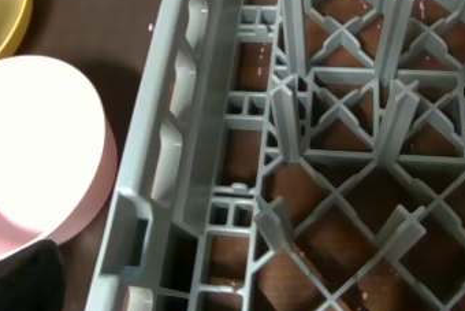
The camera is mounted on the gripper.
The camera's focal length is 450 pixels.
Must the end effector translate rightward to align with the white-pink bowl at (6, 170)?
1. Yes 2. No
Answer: 2. No
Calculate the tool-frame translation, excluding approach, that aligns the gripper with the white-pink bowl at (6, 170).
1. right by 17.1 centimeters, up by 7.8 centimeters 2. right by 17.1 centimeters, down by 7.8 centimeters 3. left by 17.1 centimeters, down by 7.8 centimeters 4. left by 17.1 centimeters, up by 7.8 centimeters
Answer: 3. left by 17.1 centimeters, down by 7.8 centimeters
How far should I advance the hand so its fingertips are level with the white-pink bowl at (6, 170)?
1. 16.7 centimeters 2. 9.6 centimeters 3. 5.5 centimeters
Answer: 1. 16.7 centimeters
